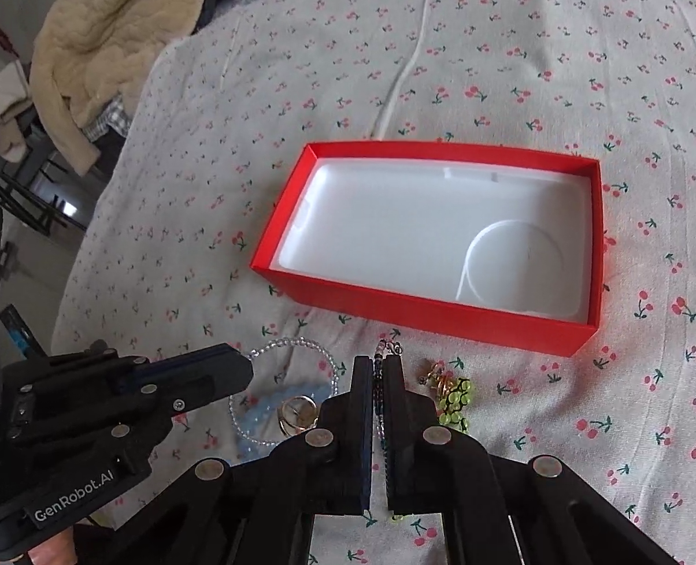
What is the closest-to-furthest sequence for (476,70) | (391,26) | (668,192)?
(668,192), (476,70), (391,26)

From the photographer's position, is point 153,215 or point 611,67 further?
point 153,215

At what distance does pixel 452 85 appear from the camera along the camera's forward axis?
10.02 inches

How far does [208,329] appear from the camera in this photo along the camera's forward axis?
265 millimetres

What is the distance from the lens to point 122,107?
0.69 meters

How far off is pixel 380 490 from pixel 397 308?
0.344 ft

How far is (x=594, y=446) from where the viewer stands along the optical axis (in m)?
0.14

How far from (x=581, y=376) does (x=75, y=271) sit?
67.2 cm

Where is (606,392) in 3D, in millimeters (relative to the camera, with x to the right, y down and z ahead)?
(133, 59, 143)

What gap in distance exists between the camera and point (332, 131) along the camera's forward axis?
291 millimetres

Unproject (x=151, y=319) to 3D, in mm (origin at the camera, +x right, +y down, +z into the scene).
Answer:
(-187, 35, 299)

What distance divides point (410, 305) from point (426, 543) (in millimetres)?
132

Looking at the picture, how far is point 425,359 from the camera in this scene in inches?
7.77

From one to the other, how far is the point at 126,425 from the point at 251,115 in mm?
354

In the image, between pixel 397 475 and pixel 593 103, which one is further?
pixel 593 103

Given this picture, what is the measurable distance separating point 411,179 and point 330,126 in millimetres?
128

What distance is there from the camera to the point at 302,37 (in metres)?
0.37

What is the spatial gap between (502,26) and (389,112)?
15.6 centimetres

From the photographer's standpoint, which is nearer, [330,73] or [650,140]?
[650,140]

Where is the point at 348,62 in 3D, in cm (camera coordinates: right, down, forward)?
(-0.4, -23.8, 33.4)

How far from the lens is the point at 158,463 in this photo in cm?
23.5

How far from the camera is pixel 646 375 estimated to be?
135 mm

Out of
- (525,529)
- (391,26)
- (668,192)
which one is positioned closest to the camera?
(525,529)
